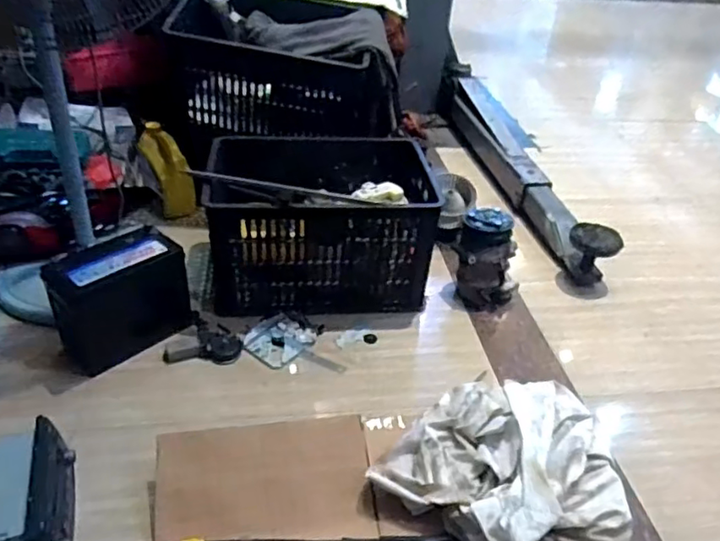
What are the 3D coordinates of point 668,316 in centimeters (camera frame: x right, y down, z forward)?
(75.2, 11.2, 144.3)

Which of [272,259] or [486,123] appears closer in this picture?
[272,259]

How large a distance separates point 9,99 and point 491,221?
1571mm

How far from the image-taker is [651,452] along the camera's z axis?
1123 millimetres

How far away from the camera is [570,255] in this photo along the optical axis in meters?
1.529

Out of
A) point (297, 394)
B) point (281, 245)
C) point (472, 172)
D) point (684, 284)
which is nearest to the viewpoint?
point (297, 394)

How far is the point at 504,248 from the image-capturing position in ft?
4.498

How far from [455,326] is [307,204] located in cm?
44.6

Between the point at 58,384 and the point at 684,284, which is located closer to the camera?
the point at 58,384

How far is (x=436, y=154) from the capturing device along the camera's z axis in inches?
85.74

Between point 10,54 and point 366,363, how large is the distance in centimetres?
150.8

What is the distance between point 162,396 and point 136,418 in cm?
6.8

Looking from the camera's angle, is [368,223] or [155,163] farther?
[155,163]

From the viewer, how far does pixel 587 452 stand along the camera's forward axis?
97.7 cm

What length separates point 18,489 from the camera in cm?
82.3

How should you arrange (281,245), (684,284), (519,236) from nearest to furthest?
(281,245), (684,284), (519,236)

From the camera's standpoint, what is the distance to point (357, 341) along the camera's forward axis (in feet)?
4.248

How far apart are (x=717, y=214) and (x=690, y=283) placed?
0.619 meters

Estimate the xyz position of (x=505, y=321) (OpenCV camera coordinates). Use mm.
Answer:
(343, 120, 1396)

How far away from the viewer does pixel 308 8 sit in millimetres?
1610

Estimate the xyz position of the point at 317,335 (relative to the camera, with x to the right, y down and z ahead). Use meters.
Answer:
(-0.094, 0.143, 1.308)

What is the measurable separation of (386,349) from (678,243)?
1.089 metres

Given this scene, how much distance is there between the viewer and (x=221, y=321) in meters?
1.322
